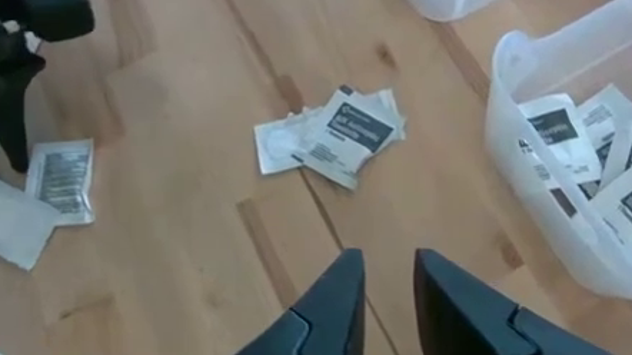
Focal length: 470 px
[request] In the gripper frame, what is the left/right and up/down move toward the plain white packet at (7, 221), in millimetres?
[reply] Left 228 millimetres, then down 62 millimetres
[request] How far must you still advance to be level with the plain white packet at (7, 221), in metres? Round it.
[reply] 0.17 metres
